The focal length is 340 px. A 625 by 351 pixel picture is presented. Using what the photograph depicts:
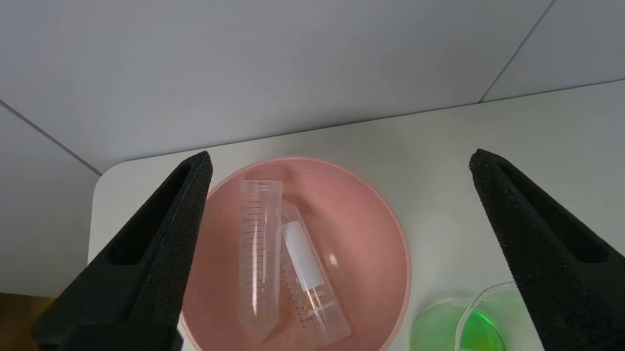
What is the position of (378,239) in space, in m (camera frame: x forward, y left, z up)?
(0.240, -0.047, -0.045)

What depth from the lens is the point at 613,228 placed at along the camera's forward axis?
30.4cm

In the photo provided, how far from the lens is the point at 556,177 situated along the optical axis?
32.4 centimetres

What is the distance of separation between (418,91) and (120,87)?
0.250 m

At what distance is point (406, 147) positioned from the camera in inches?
13.28

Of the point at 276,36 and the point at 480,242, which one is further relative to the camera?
the point at 480,242

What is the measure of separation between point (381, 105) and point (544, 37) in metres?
0.147

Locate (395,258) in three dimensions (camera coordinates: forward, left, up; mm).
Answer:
(222, -55, -55)

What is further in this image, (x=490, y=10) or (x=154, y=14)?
(x=490, y=10)

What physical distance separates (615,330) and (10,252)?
64.9cm

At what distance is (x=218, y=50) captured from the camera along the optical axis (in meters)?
0.224

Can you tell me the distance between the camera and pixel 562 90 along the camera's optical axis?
36.5cm

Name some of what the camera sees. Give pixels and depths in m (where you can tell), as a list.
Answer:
- white label (310,279): 0.250 m
- pink bowl (359,233): 0.258 m
- beaker (474,332)

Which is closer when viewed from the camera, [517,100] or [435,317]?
[435,317]

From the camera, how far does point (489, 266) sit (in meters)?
0.291

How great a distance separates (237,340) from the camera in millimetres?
231

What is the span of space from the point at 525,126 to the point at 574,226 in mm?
316

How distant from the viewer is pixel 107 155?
12.19 inches
